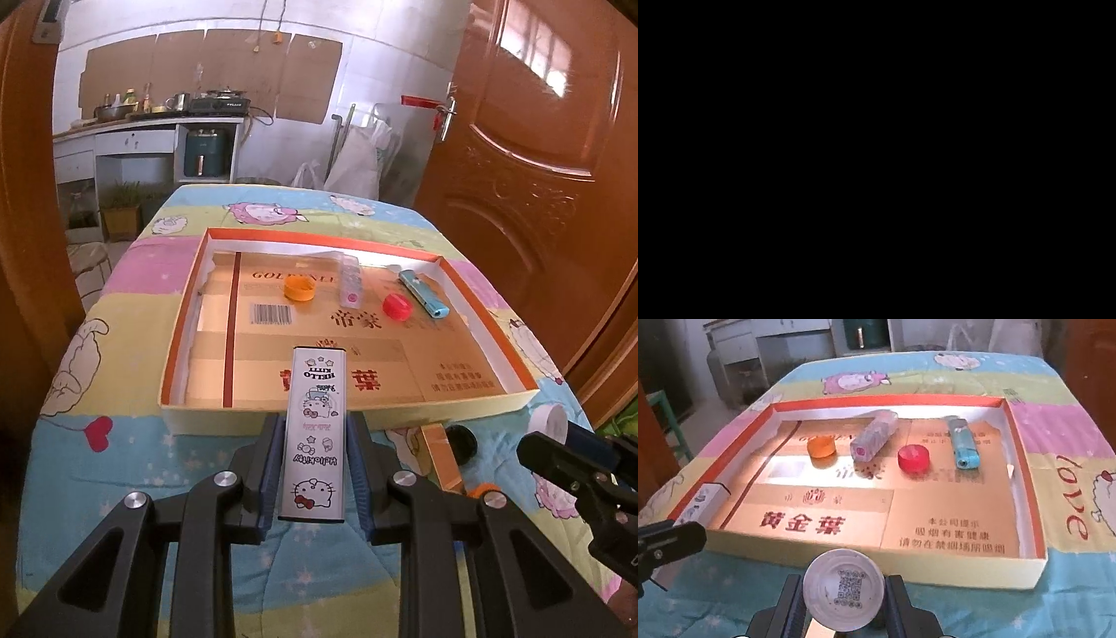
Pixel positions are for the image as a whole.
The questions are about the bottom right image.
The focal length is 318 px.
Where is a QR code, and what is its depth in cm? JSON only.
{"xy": [844, 597], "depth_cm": 10.6}
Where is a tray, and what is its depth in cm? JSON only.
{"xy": [955, 568], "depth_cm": 17.7}
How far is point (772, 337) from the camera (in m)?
1.79
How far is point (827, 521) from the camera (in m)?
0.26
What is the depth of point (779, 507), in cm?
28.3
